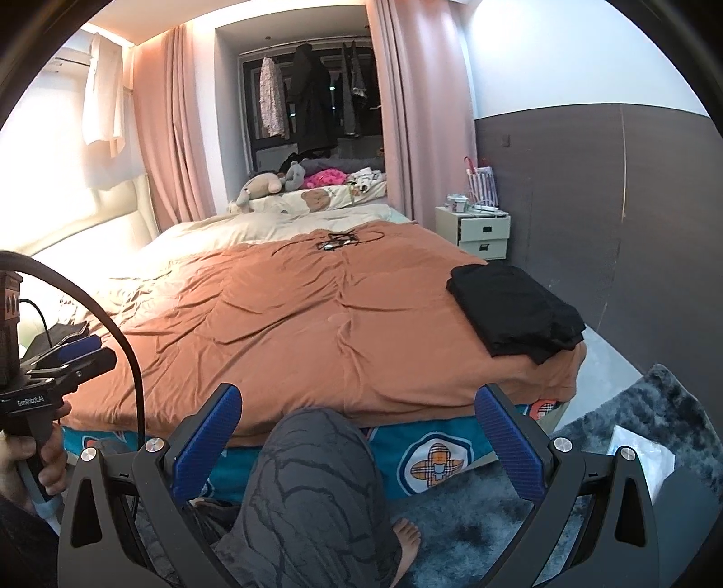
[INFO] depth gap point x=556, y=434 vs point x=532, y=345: 26.8 cm
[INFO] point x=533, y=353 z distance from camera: 33.7 cm
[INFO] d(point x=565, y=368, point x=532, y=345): 7.8 cm
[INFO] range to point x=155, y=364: 38.1 cm
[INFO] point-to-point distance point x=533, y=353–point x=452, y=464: 19.6 cm
